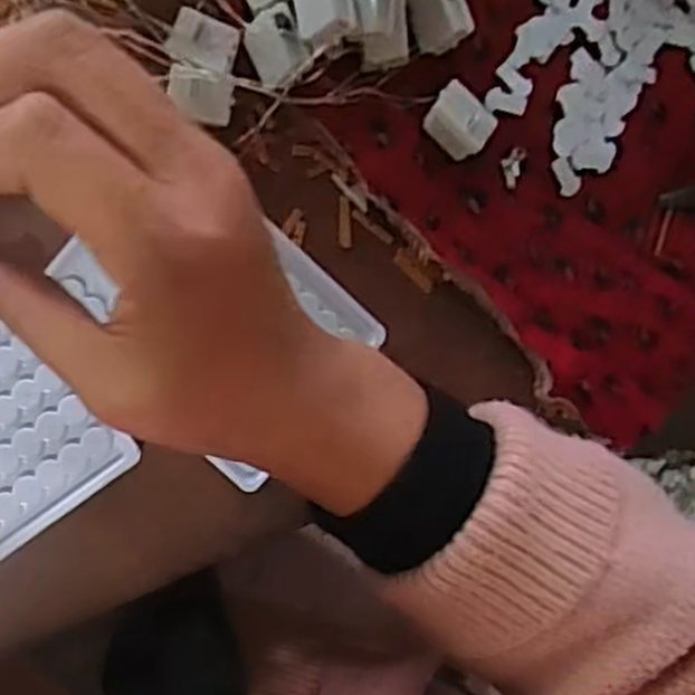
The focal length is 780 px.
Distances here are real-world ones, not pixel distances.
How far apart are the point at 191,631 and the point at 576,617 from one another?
6.94 inches

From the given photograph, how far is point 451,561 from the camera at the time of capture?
278 millimetres

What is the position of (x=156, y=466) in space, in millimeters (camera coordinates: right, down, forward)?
(-82, 51, 328)

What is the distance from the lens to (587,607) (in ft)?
0.934

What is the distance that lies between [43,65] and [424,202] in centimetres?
20.8

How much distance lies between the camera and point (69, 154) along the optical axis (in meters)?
0.194

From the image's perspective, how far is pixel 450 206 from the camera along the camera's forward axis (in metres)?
0.387

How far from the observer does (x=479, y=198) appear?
15.50 inches

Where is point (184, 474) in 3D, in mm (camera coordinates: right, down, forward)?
(-71, 55, 332)

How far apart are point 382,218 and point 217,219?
17.8 cm

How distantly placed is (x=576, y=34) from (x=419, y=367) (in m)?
0.159

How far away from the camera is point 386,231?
38.6cm

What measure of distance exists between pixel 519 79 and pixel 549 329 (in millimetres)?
110

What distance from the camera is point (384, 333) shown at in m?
0.370

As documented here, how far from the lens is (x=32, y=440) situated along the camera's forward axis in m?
0.304

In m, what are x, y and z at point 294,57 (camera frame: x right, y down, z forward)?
(-0.027, -0.113, 0.361)

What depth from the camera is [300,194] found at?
0.379 m
